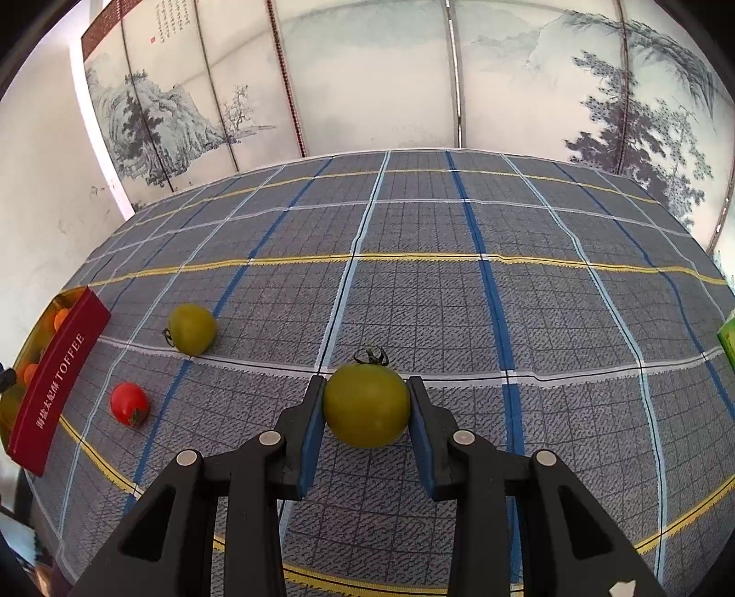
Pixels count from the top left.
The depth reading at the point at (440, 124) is 662 mm.
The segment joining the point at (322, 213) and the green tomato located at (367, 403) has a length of 256 mm.
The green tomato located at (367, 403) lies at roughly 92 mm from the camera.
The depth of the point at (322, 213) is 299 mm.
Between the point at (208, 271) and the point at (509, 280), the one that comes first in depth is the point at (509, 280).
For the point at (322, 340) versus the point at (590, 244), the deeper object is the point at (590, 244).
